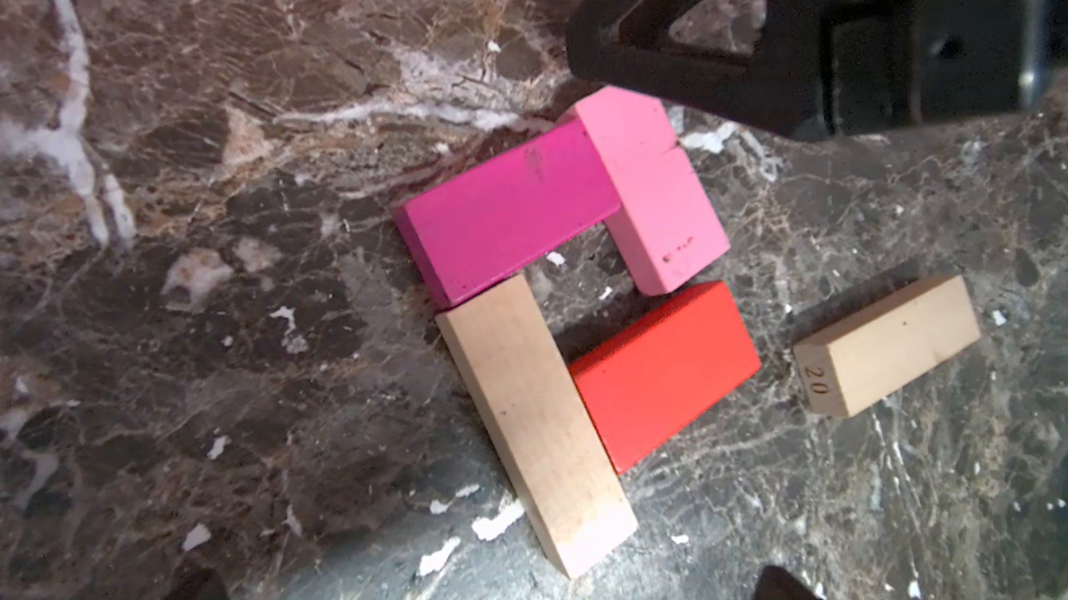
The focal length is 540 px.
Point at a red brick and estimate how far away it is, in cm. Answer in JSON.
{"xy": [665, 374], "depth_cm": 15.9}
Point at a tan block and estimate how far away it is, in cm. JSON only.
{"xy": [533, 424], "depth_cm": 14.5}
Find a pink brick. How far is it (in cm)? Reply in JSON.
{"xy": [649, 186], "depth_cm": 16.4}
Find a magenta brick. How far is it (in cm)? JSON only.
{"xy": [510, 212], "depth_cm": 14.9}
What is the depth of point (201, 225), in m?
0.137
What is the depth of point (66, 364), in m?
0.125
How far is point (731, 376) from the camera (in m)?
0.166
